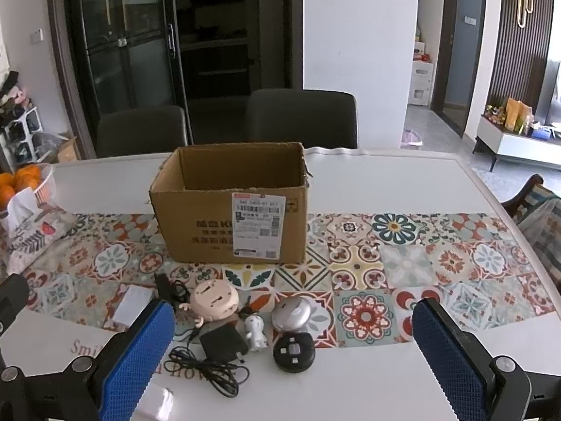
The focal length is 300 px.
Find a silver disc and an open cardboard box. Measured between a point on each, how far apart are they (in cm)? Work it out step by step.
Silver disc: pixel (291, 312), depth ~ 39.6 cm
Open cardboard box: pixel (236, 212), depth ~ 42.8 cm
Offset across the image ~ 15.8 cm
Depth offset = 42.8 - 39.6 = 3.2 cm
Distance = sqrt(offset across the image**2 + depth offset**2) = sqrt(15.8**2 + 3.2**2) = 16.1 cm
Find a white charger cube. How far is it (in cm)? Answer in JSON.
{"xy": [156, 403], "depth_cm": 28.4}
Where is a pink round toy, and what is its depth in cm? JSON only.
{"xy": [215, 300], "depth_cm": 40.5}
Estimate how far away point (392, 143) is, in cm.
173.8
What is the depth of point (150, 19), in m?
1.33
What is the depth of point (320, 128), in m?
0.96
